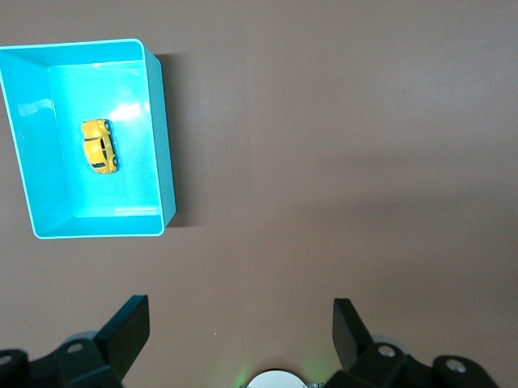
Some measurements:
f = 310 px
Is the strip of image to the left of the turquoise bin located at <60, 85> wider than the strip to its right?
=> No
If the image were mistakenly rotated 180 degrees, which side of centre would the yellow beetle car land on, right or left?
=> Right
